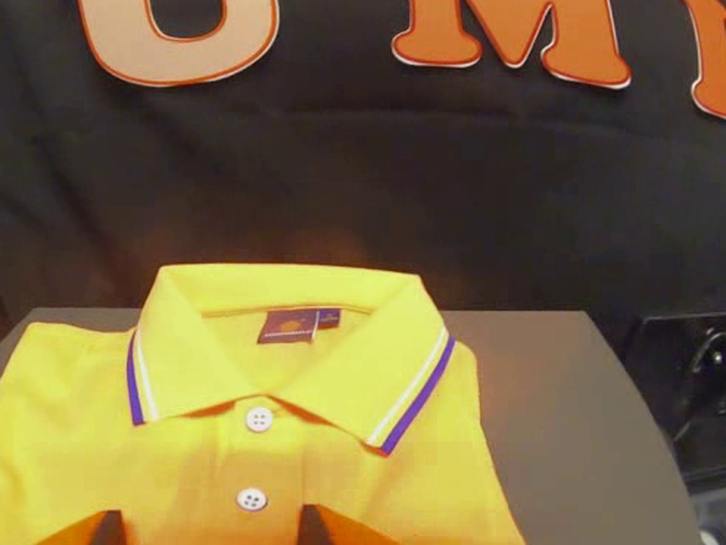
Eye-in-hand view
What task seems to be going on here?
Folding or handling a shirt

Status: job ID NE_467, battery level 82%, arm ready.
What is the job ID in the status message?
NE_467

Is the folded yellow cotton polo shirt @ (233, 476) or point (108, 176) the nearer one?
The folded yellow cotton polo shirt @ (233, 476)

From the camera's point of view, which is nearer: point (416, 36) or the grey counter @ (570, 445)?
The grey counter @ (570, 445)

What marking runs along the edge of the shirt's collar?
White and purple stripes

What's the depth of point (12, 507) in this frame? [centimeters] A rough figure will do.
About 14 cm

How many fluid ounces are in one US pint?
There are 16 US fluid ounces in one US pint.

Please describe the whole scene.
A yellow polo shirt with a striped collar and white buttons lies on a grey surface. Behind it hangs a dark cloth with large orange and cream letters, and some black equipment is at the right edge. Two blurry gripper tips show at the bottom of the view.

